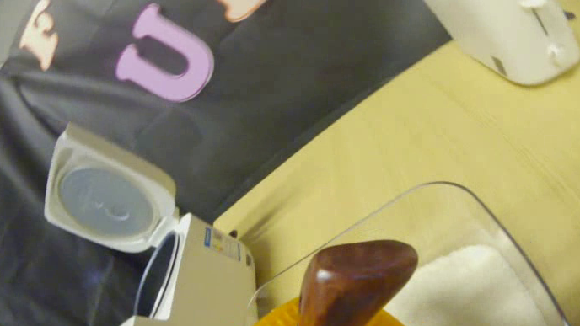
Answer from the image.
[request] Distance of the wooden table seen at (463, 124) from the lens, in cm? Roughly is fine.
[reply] 31 centimeters.
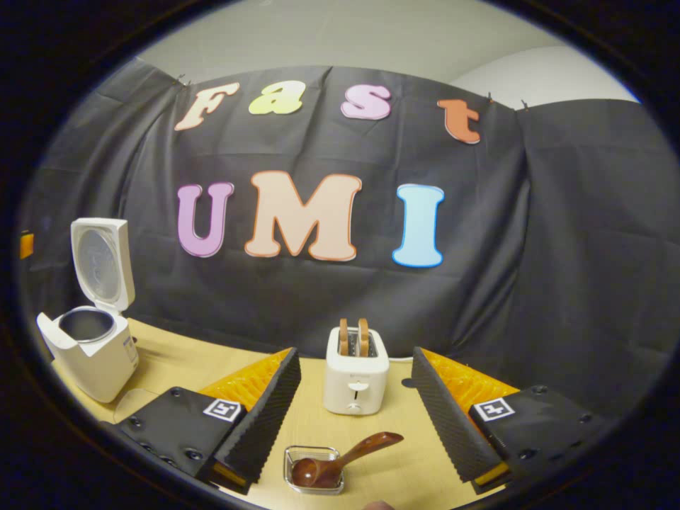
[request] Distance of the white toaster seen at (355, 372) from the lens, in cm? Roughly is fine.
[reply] 39 centimeters.
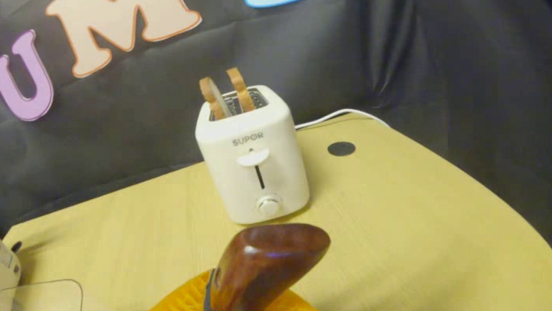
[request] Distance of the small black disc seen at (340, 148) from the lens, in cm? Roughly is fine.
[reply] 51 centimeters.
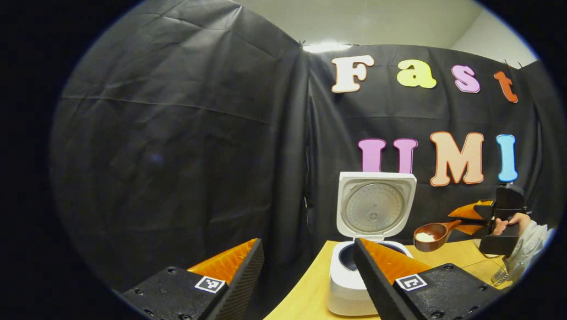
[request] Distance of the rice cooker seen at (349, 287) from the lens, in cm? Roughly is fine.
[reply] 24 centimeters.
